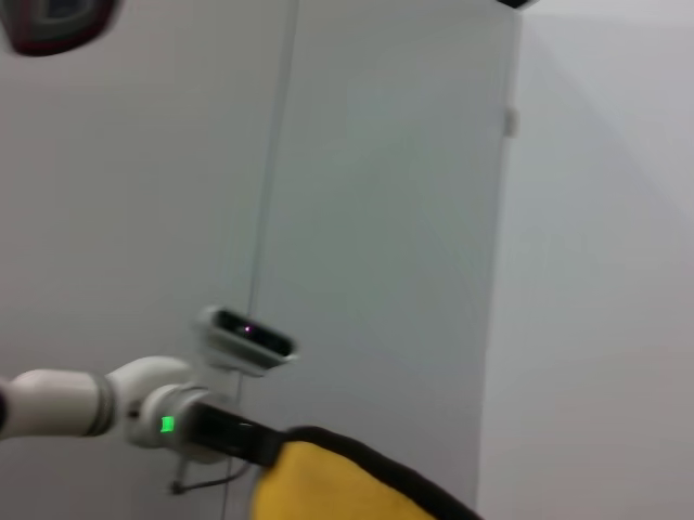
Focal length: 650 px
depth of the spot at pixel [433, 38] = 43.2 inches
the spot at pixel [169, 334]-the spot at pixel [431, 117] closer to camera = the spot at pixel [169, 334]
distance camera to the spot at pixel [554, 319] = 38.9 inches
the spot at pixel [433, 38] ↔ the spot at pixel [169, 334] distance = 25.4 inches
